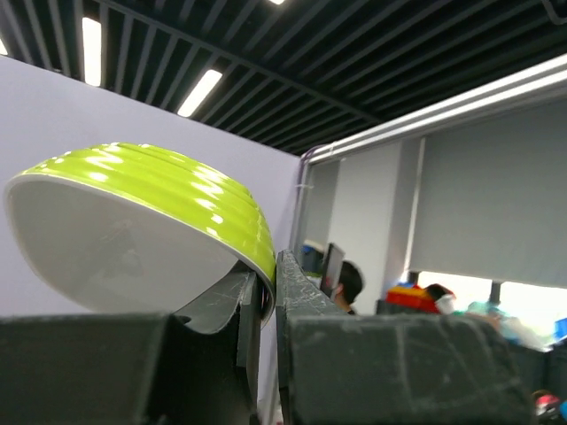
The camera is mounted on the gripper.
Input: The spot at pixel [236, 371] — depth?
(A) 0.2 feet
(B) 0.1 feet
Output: (A) 0.2 feet
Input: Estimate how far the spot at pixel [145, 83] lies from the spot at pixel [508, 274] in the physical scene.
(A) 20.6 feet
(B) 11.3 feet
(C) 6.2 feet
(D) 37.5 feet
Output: (B) 11.3 feet
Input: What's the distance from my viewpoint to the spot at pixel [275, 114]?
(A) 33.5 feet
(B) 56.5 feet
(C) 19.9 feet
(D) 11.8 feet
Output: (D) 11.8 feet
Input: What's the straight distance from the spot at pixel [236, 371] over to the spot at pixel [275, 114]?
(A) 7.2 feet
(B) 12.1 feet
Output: (B) 12.1 feet
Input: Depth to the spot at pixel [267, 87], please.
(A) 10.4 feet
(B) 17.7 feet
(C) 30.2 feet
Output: (A) 10.4 feet
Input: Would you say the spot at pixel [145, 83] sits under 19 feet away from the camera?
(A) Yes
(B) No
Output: (A) Yes
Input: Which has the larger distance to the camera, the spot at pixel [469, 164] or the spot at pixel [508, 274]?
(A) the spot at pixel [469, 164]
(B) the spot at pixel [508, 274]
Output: (A) the spot at pixel [469, 164]
